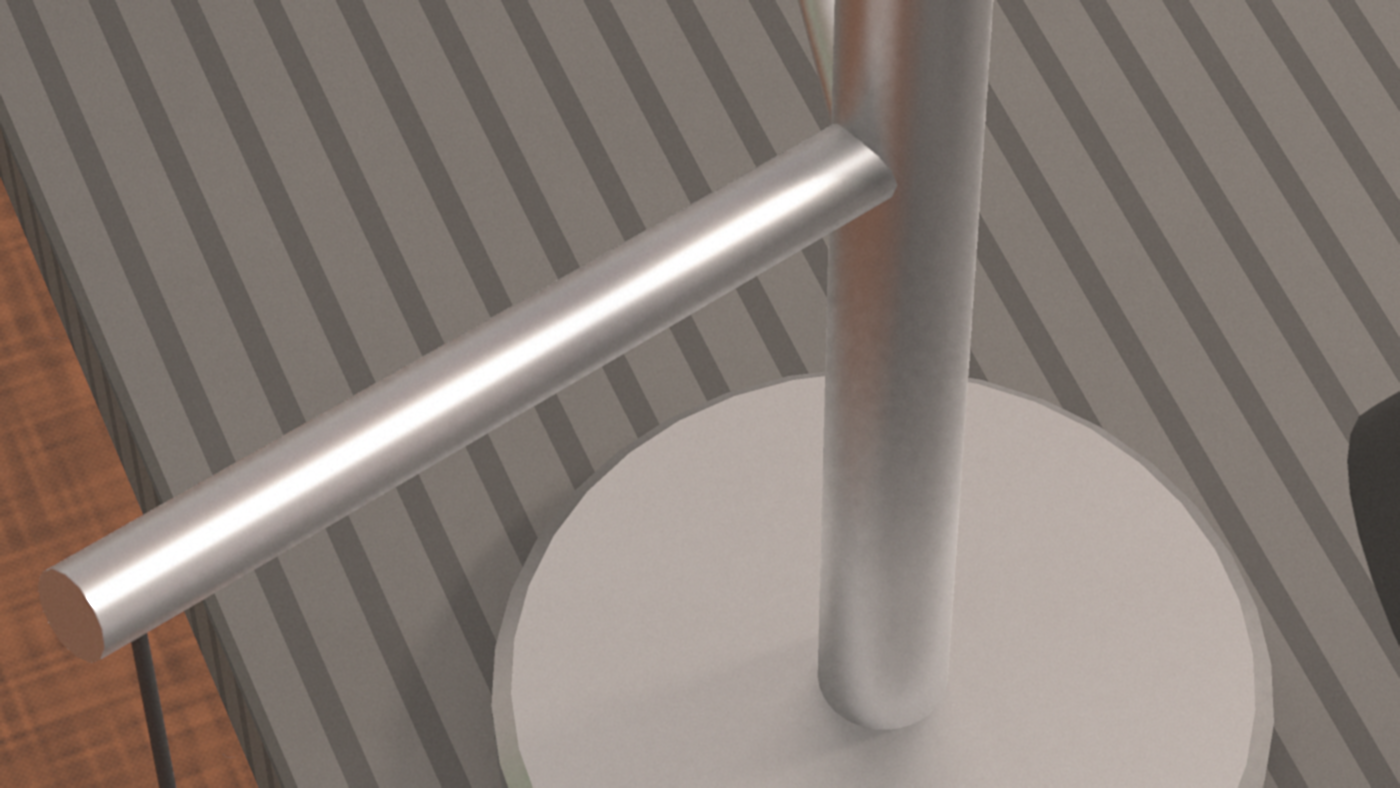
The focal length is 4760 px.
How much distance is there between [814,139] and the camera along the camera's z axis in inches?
23.31

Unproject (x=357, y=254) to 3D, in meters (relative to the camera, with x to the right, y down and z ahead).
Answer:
(-0.056, -0.023, 0.771)

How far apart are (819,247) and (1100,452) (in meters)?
0.067

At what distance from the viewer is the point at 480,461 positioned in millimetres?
747

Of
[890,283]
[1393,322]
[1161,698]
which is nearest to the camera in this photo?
[890,283]

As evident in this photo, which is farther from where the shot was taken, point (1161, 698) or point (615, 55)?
point (615, 55)

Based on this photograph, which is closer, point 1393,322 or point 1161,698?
point 1161,698

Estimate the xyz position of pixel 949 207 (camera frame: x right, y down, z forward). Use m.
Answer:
(0.032, -0.024, 0.602)

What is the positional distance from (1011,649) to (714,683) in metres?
0.045

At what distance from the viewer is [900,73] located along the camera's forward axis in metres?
0.578

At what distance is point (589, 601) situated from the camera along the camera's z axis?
2.346ft

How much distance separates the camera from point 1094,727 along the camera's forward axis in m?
0.702

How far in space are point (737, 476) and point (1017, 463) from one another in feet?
0.141

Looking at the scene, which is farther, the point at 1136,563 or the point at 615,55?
the point at 615,55

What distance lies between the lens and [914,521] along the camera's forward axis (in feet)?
2.157

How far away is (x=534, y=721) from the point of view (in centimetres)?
70.3

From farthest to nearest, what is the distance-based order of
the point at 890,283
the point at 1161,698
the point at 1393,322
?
the point at 1393,322
the point at 1161,698
the point at 890,283

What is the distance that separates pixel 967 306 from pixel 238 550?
5.08 inches

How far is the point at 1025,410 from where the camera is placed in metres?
0.735

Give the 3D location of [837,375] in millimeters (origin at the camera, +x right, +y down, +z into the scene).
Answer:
(18, -2, 636)

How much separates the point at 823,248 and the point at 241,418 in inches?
3.87

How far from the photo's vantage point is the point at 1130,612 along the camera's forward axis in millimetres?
713

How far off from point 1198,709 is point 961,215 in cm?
12.7
